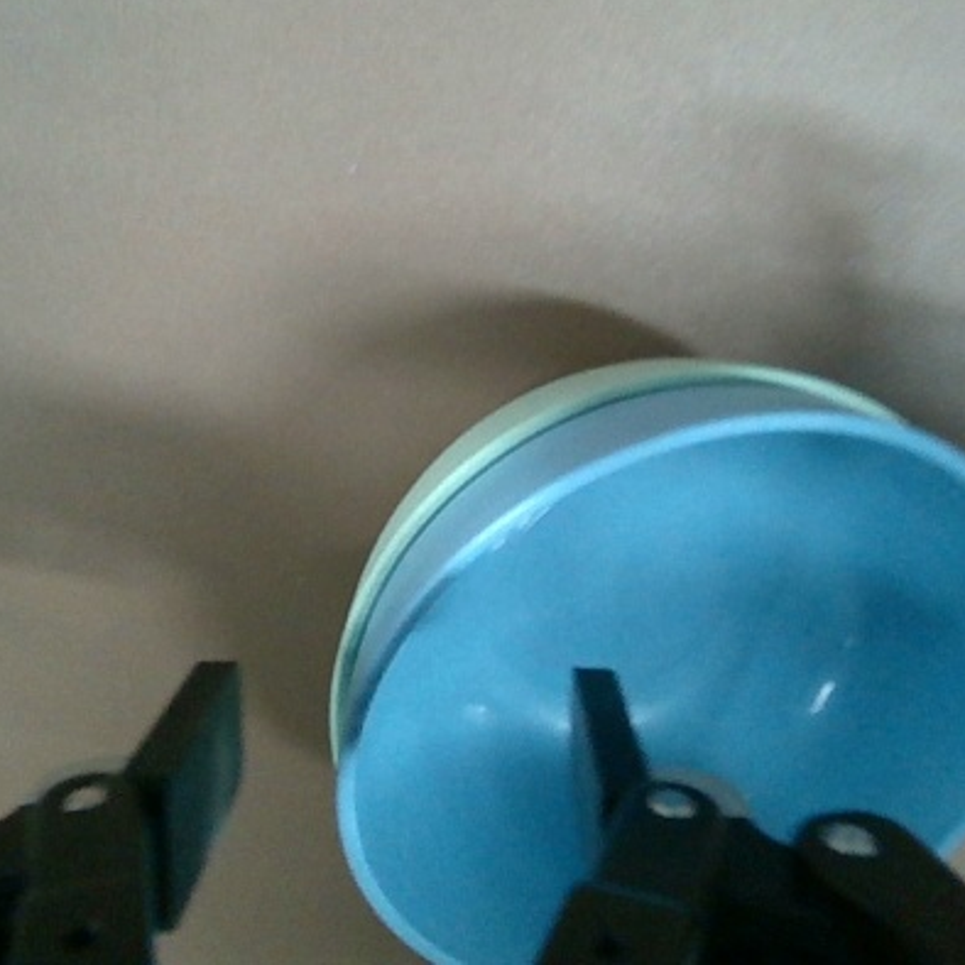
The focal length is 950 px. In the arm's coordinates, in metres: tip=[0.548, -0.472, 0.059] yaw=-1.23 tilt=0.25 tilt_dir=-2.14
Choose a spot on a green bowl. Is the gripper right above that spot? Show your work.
Green bowl: at (630, 383)
Going straight down, the gripper lands at: (396, 702)
Offset right in the image ≈ 0.042 m
Offset up in the image ≈ 0.061 m
Image right, in the arm's axes = (cos(yaw), sin(yaw)) = (cos(-1.23), sin(-1.23)) = (0.334, -0.942)
Image up, in the arm's axes = (-sin(yaw), cos(yaw)) = (0.942, 0.334)
Move = offset right · image right + offset up · image up = 0.042 · (0.334, -0.942) + 0.061 · (0.942, 0.334) = (0.071, -0.019) m
New position = tip + move = (0.548, -0.472) + (0.071, -0.019) = (0.619, -0.491) m
Length of the move = √(0.071² + (-0.019)²) = 0.073 m
Lined up (within 0.02 m)? 0.073 ≥ 0.02, so no
